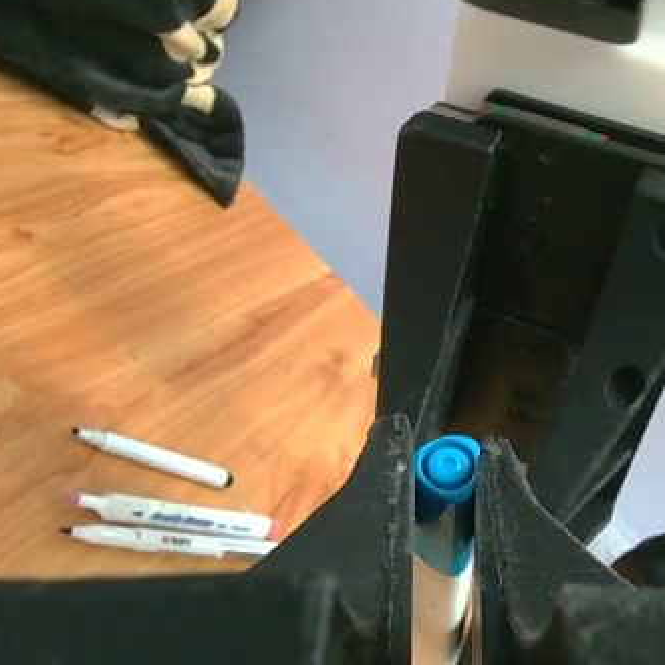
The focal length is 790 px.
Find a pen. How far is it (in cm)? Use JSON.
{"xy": [113, 444], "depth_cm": 36.8}
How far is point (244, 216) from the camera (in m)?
0.625
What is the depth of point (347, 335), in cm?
62.4
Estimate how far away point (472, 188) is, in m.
0.167
